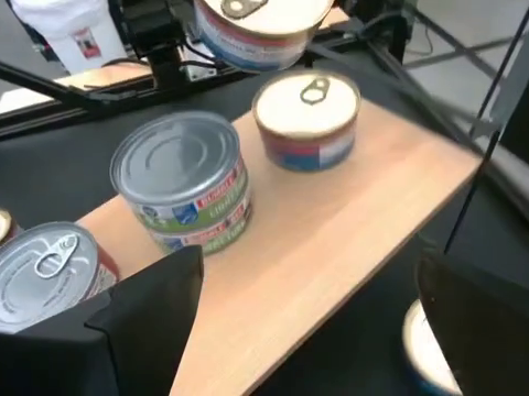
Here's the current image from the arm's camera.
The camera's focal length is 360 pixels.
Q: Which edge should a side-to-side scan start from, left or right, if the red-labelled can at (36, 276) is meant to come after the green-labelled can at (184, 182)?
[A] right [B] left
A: A
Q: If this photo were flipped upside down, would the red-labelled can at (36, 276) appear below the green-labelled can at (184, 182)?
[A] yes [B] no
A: B
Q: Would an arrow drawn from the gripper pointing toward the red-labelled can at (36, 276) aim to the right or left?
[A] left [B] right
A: A
